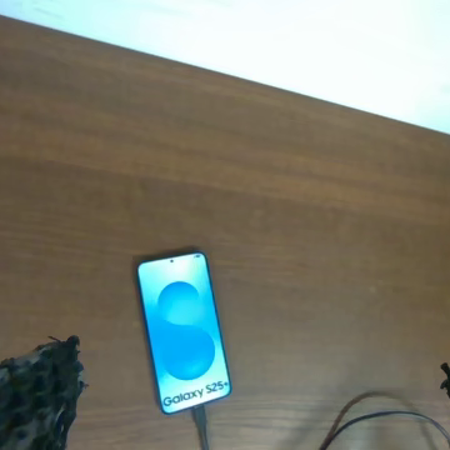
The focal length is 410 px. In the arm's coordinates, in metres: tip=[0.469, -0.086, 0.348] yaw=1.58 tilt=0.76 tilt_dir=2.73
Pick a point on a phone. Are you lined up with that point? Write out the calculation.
Phone: at (176, 293)
Where the gripper would land if it went straight down: (145, 329)
Offset right in the image ≈ 0.029 m
Offset up in the image ≈ 0.038 m
Image right, in the arm's axes = (cos(yaw), sin(yaw)) = (cos(1.58), sin(1.58)) = (-0.009, 1.000)
Image up, in the arm's axes = (-sin(yaw), cos(yaw)) = (-1.000, -0.009)
Move = offset right * image right + offset up * image up = 0.029 * (-0.009, 1.000) + 0.038 * (-1.000, -0.009) = (-0.038, 0.029) m
Target = tip + move = (0.469, -0.086) + (-0.038, 0.029) = (0.431, -0.057) m
Length of the move = sqrt((-0.038)^2 + 0.029^2) = 0.048 m
Lined up (within 0.02 m)? 0.048 >= 0.02, so no
